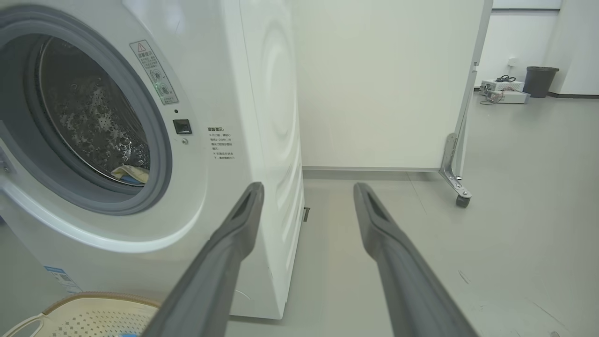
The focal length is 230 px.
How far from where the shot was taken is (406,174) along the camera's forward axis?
109.7 centimetres

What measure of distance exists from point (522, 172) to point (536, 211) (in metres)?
0.351

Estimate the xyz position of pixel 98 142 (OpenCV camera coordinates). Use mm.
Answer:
(-423, -92, 486)

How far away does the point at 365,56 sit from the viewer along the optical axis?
0.784 metres

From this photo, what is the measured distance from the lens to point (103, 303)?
45.0 cm

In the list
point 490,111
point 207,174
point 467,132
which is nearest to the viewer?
point 207,174

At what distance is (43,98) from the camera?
0.388 metres

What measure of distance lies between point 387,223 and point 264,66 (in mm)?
345

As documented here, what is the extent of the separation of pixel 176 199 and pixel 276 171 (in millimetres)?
179

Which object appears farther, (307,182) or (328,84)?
(307,182)

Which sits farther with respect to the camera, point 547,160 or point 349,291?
point 547,160

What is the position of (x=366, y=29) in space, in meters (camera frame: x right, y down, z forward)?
(0.232, -0.514, 0.745)

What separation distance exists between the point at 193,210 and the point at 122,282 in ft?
1.004

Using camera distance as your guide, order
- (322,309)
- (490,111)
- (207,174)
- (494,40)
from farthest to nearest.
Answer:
(494,40)
(490,111)
(322,309)
(207,174)

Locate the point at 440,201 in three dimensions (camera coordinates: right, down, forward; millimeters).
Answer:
(559, 63, 874)

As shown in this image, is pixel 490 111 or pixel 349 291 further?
pixel 490 111

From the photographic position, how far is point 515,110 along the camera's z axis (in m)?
2.088

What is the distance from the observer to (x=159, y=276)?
462 mm

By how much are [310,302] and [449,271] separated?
385 millimetres

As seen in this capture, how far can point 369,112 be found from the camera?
87.1cm

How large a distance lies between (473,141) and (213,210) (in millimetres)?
1688

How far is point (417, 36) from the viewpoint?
734mm

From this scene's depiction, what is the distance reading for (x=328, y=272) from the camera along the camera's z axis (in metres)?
0.634
